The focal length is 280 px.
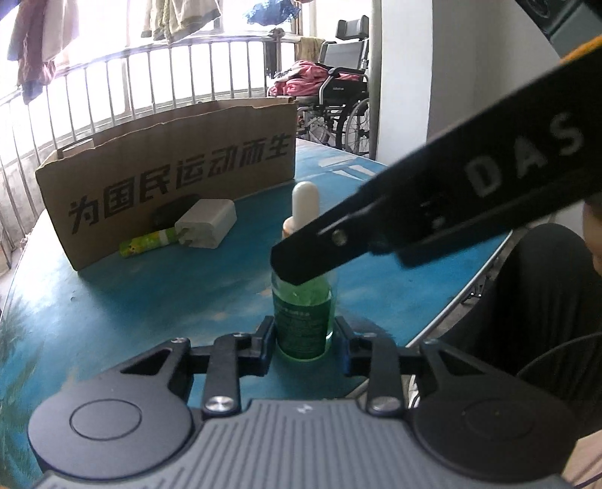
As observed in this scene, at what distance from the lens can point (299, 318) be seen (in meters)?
0.121

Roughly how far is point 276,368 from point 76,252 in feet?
0.678

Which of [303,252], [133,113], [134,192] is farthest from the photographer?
[133,113]

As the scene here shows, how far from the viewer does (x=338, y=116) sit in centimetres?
142.8

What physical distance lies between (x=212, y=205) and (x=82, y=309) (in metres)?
0.155

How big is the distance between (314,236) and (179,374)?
0.061 m

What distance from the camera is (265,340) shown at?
112 millimetres

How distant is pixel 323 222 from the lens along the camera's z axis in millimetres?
87

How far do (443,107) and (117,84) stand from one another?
191.4 centimetres

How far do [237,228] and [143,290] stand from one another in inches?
4.47

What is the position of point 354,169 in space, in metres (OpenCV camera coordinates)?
(0.078, -0.138, 0.420)

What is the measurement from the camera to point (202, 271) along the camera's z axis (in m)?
0.221

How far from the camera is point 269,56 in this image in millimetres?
1747

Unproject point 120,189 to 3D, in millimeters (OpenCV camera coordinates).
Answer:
(-159, -59, 200)

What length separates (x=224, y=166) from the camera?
266 millimetres

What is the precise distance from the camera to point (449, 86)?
1.009 m

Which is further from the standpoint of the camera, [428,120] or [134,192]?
[428,120]

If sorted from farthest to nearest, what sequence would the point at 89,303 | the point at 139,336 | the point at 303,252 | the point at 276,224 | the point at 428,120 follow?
1. the point at 428,120
2. the point at 276,224
3. the point at 89,303
4. the point at 139,336
5. the point at 303,252

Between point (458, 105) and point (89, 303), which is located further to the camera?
point (458, 105)

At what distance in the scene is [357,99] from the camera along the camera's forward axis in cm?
143.0

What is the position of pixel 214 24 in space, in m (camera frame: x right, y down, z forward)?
(-0.643, -1.673, 1.405)

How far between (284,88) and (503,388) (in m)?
1.667

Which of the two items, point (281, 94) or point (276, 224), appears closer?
point (276, 224)
